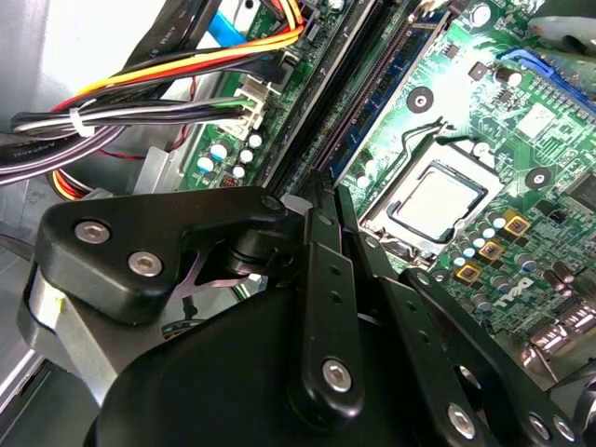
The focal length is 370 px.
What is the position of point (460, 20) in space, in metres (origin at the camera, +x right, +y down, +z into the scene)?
(0.067, -0.082, 0.148)

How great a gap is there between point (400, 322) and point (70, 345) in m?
0.073

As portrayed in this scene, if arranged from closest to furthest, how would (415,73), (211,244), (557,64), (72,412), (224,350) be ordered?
(224,350)
(211,244)
(557,64)
(415,73)
(72,412)

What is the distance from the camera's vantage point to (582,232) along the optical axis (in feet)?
0.650

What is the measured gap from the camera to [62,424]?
0.647 ft

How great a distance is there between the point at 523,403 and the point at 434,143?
0.387ft

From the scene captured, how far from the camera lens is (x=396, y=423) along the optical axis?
0.070 metres

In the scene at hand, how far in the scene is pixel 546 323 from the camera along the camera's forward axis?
0.232 m

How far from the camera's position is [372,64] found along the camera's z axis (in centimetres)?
15.5

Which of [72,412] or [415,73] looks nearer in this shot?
[415,73]

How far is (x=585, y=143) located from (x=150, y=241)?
197 millimetres

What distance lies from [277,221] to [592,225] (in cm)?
18.4

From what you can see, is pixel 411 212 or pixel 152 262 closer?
pixel 152 262

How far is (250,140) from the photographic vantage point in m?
0.167

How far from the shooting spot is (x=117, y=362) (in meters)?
0.066

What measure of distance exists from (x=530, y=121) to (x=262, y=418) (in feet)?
0.575

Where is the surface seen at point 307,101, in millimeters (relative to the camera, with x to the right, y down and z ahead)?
(5, -51, 158)

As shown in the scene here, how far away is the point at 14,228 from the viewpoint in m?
0.155

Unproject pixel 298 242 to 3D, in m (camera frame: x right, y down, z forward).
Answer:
(0.001, 0.007, 0.116)

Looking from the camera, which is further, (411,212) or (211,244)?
(411,212)

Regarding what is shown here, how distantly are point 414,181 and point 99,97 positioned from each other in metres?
0.139

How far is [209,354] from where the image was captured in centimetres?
6.7

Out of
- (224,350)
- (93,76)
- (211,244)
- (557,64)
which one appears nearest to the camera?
(224,350)
